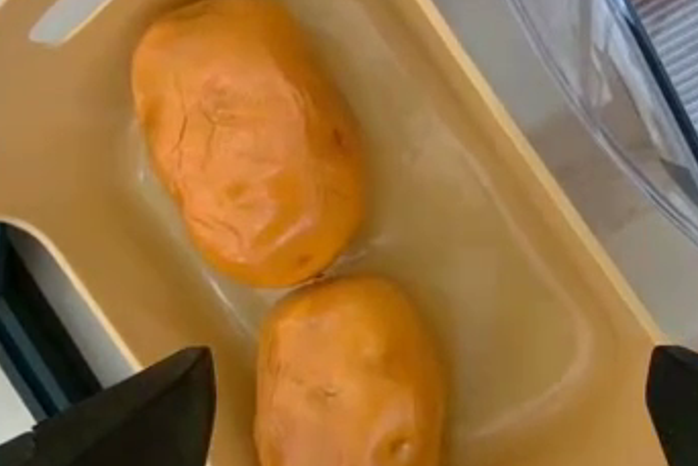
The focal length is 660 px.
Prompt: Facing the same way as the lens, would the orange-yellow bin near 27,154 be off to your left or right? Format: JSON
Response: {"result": "left"}

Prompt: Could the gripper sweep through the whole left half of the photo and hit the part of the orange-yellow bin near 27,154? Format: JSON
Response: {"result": "yes"}

